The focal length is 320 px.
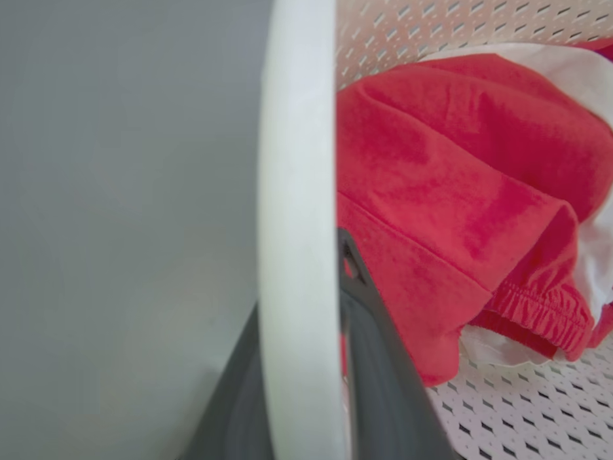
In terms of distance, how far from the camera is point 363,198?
0.110 meters

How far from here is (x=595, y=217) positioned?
13.2 cm

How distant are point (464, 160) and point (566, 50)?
79mm

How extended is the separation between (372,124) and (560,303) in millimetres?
112

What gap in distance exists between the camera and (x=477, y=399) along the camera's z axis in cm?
16.9

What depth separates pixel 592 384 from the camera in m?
0.165

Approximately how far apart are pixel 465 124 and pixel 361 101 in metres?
0.041

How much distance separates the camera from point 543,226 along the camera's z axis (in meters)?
0.111

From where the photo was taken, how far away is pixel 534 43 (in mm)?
138

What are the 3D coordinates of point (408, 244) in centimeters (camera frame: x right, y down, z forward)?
(3.5, 0.5, 10.9)

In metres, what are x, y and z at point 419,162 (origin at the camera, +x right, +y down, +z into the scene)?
(0.039, -0.024, 0.111)

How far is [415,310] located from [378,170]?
0.050 metres

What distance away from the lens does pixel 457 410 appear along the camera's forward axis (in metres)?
0.165

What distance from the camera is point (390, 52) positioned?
0.140 metres

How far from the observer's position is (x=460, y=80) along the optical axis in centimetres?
11.6

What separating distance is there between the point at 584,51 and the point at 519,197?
0.079m

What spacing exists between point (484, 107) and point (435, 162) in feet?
0.103

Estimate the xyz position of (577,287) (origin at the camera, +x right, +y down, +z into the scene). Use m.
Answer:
(0.124, 0.026, 0.142)
